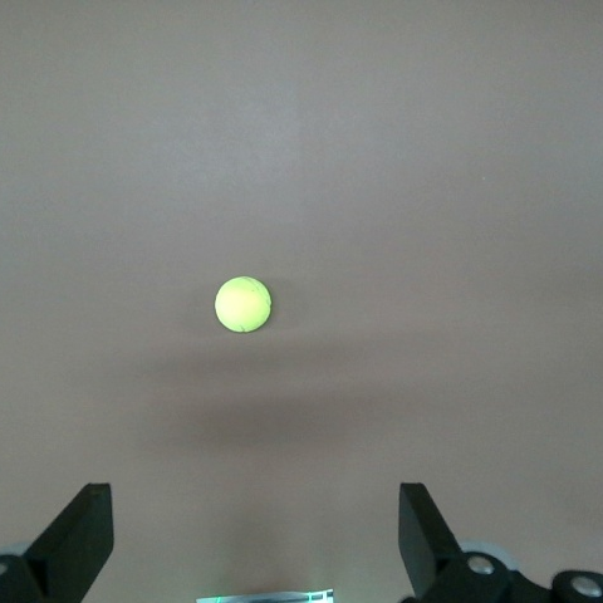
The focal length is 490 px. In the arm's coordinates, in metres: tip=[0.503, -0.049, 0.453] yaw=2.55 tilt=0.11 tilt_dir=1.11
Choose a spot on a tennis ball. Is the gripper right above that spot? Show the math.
Tennis ball: at (243, 302)
Where the gripper would land: (274, 286)
Offset right in the picture ≈ -0.036 m
Offset up in the picture ≈ -0.011 m
Picture right, in the arm's axes = (cos(yaw), sin(yaw)) = (cos(2.55), sin(2.55)) = (-0.830, 0.558)
Picture up, in the arm's axes = (-sin(yaw), cos(yaw)) = (-0.558, -0.830)
Move = offset right × picture right + offset up × picture up = -0.036 × (-0.830, 0.558) + (-0.011) × (-0.558, -0.830) = (0.036, -0.011) m
Goal = tip + move = (0.503, -0.049) + (0.036, -0.011) = (0.539, -0.060) m
Length of the move = √(0.036² + (-0.011)²) = 0.038 m
Lined up (within 0.02 m)? 0.038 ≥ 0.02, so no
